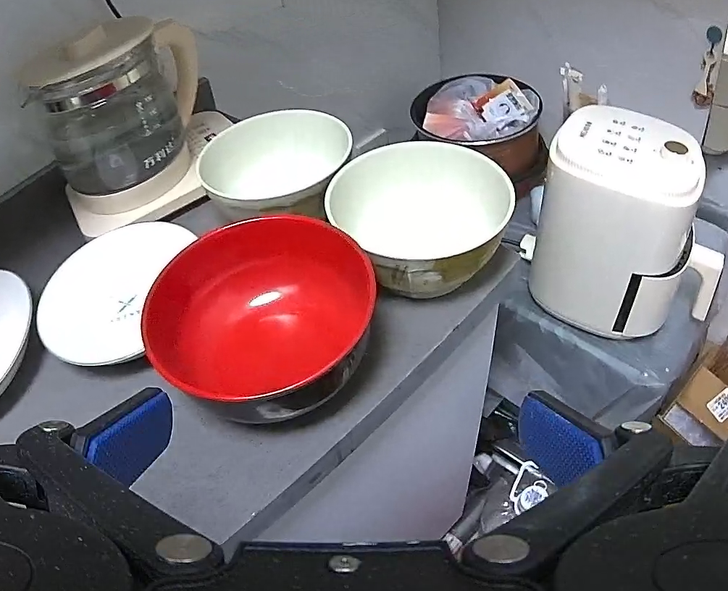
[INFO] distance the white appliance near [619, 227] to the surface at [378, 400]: 358 millimeters.
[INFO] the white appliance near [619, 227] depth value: 559 millimeters.
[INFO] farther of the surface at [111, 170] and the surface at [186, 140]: The surface at [186, 140].
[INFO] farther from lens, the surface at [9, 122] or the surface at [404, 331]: The surface at [9, 122].
